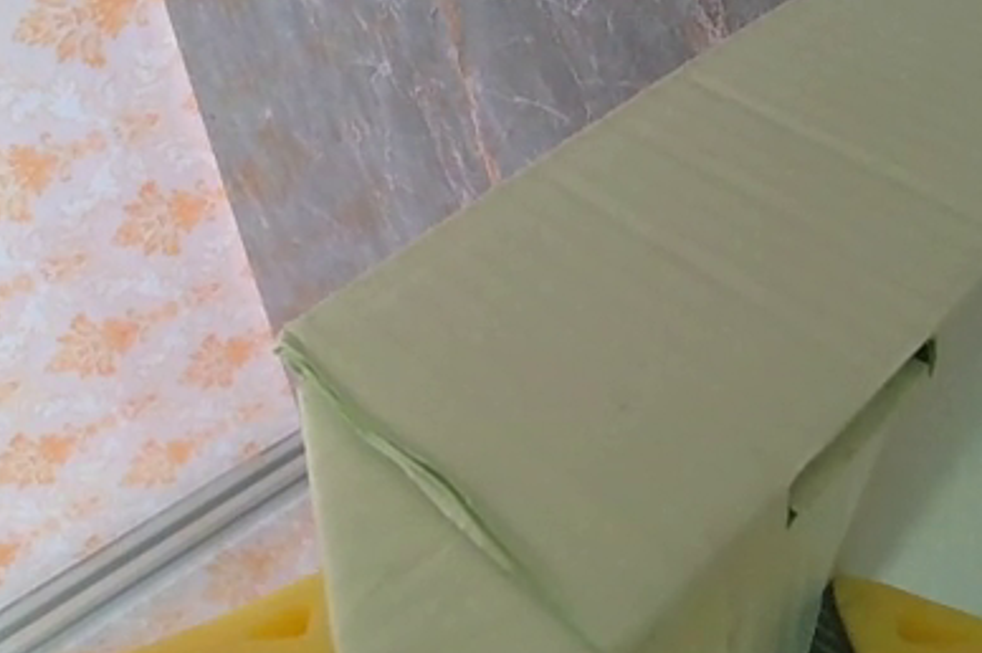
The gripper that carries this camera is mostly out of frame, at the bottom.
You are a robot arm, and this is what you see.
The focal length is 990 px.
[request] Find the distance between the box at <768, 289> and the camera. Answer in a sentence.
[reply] I'd say 88 mm.
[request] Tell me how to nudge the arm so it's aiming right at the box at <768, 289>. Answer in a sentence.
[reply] The offset is 13 mm to the right and 31 mm up.
